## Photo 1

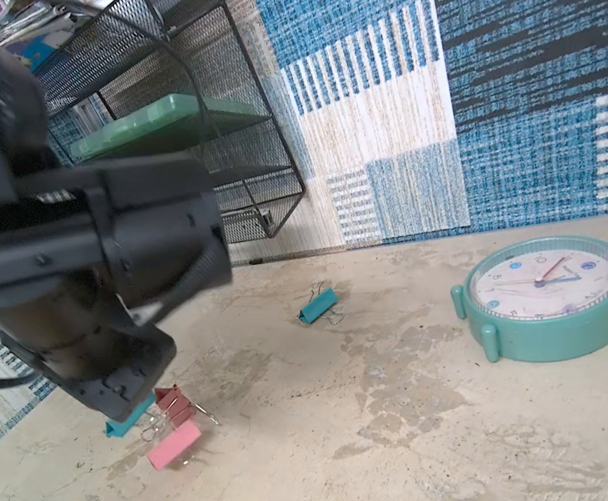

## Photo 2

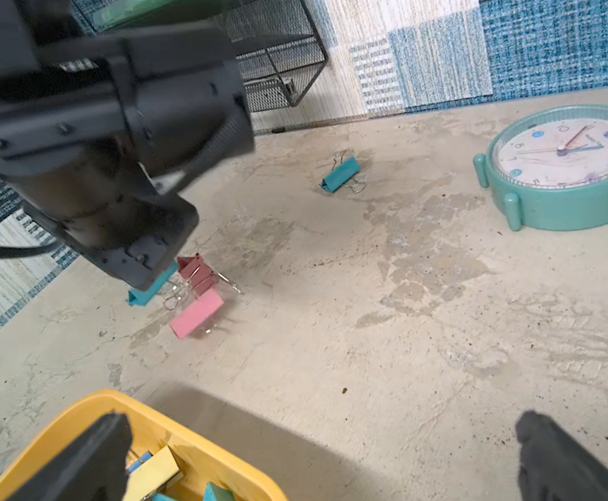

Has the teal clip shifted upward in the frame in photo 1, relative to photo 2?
no
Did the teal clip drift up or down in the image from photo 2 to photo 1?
down
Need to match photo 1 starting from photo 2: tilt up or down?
up
